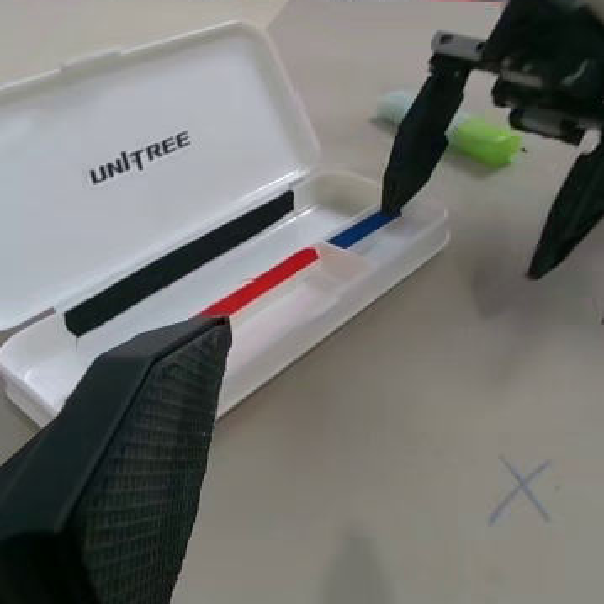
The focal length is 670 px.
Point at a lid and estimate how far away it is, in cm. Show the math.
Location: (36, 189)
Endpoints: (55, 69), (132, 269)
Apparent size = √((132 − 55)² + (269 − 69)²) = 214 px
Physical size ≈ 8.2 cm
Distance = focal length × physical size ÷ apparent size = 670 × 8.2 ÷ 214 = 25.7 cm
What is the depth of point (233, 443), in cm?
21.4
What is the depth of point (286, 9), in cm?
70.4
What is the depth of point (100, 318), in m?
0.27
